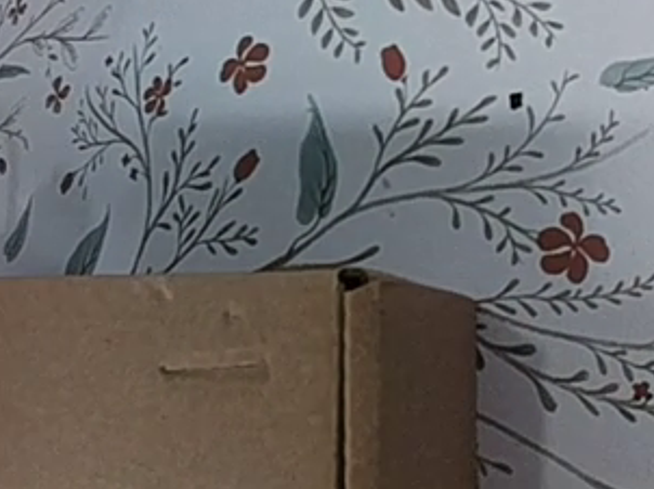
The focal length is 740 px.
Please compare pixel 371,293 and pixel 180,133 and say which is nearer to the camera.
pixel 371,293
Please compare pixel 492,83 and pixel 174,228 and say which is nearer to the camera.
pixel 492,83
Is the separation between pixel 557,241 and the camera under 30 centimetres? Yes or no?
Yes
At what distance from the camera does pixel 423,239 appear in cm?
16.3
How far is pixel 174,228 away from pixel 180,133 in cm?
2.8
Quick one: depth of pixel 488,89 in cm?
15.7
